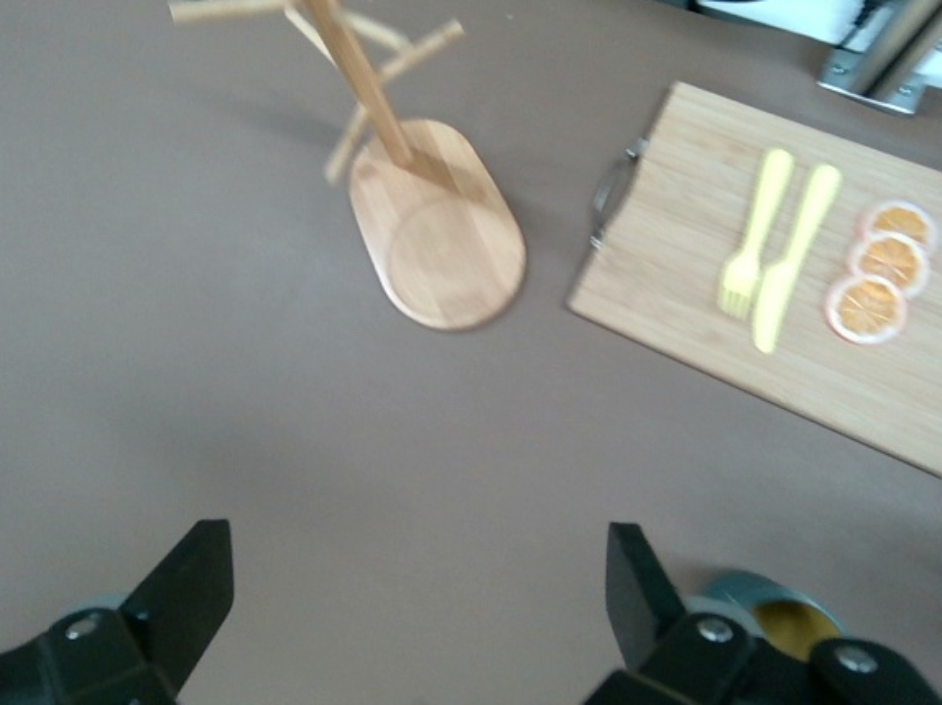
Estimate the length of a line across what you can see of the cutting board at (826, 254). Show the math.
Physical size ~ 23.8 cm
Edge pixels: (763, 398), (872, 150)
Apparent size = sqrt((872 - 763)**2 + (398 - 150)**2) = 271 px
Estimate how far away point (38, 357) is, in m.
0.65
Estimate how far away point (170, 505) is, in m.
0.59
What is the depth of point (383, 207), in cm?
61.5
